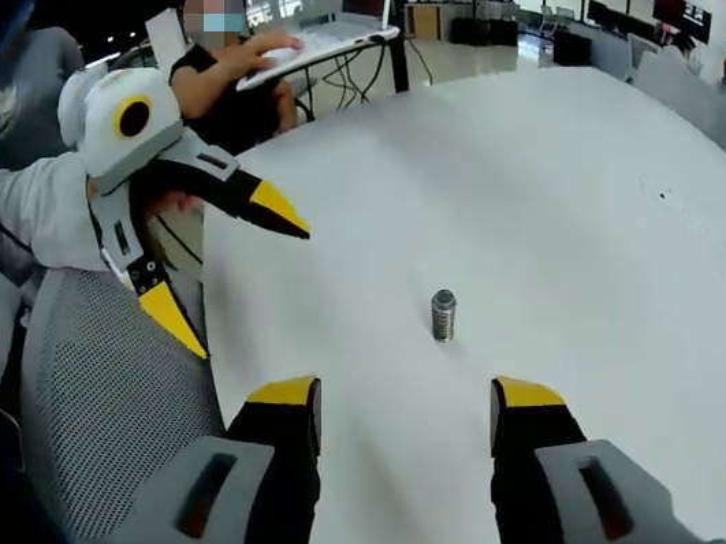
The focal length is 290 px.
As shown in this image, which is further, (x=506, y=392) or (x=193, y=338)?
(x=193, y=338)

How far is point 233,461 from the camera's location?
58 millimetres

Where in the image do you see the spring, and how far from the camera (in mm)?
[445, 316], 181 mm

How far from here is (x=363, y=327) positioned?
234 millimetres

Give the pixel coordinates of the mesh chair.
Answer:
[112,384]

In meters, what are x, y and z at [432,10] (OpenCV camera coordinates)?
(1.000, -4.286, 3.187)

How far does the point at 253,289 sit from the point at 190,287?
9.0 cm

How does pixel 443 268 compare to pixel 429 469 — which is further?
pixel 443 268

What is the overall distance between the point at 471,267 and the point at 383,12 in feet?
1.295

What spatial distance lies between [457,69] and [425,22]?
1908 millimetres

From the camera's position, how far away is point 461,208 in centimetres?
28.8

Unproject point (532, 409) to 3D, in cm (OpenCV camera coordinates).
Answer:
(5.4, 4.7, 7.6)

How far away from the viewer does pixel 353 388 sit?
0.672 feet

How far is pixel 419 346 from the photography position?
21.4cm

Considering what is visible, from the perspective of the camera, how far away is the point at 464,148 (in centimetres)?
35.4

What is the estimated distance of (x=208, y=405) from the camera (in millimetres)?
223

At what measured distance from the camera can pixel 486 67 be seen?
104.59 inches

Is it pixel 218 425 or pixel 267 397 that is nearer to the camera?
pixel 267 397

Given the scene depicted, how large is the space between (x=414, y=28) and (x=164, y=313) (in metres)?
5.494
